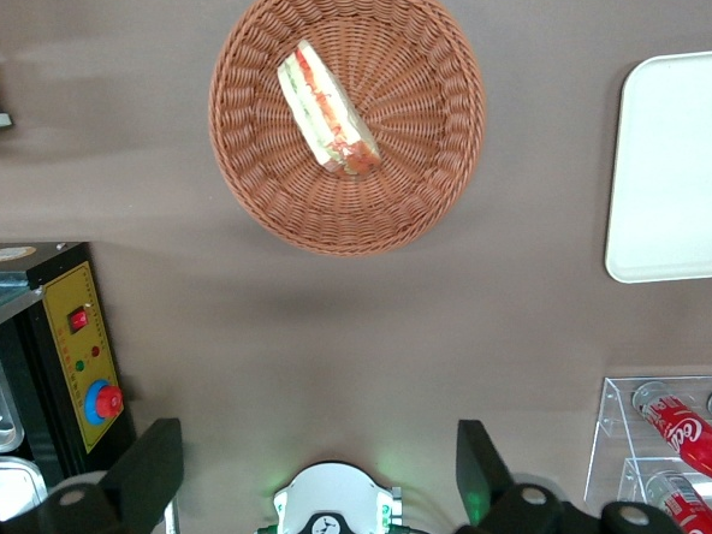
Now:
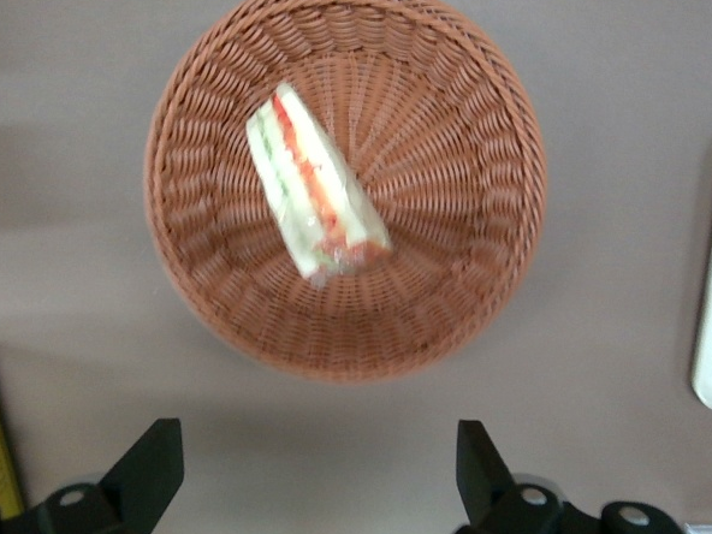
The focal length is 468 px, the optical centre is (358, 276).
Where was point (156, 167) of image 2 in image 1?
[217, 100]
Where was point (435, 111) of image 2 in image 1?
[410, 58]
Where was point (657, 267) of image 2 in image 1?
[575, 174]
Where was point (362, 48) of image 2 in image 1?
[357, 14]
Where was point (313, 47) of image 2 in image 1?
[323, 14]
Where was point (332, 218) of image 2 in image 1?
[338, 127]
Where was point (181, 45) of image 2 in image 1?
[229, 13]
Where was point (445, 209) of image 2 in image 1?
[418, 131]
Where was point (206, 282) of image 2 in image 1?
[251, 184]
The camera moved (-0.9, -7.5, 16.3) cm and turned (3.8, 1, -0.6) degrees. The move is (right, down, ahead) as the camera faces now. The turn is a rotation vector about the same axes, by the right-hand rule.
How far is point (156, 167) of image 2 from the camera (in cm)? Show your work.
Match in image 1: (217, 100)
Lens distortion: small
Without the rotation = (217, 100) rotated by (-3.8, -1, 0.6) degrees = (213, 132)
Shift in x = 213 - 156 = 57 px
Pixels from centre = 213 - 358 = -145 px
Depth = (focal length * move right - pixels from centre * move ahead) / shift = (468 * (-0.9) - (-145) * 16.3) / 57 = (-421.2 - (-2363.5)) / 57 = 1942.3 / 57 = 34.1 cm
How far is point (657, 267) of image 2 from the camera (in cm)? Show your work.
Match in image 1: (575, 174)
Lens distortion: small
Without the rotation = (575, 174) rotated by (-3.8, -1, 0.6) degrees = (564, 209)
Shift in x = 564 - 657 = -93 px
Pixels from centre = 564 - 358 = 206 px
Depth = (focal length * move right - pixels from centre * move ahead) / shift = (468 * (-0.9) - 206 * 16.3) / (-93) = (-421.2 - 3357.8) / (-93) = -3779 / (-93) = 40.6 cm
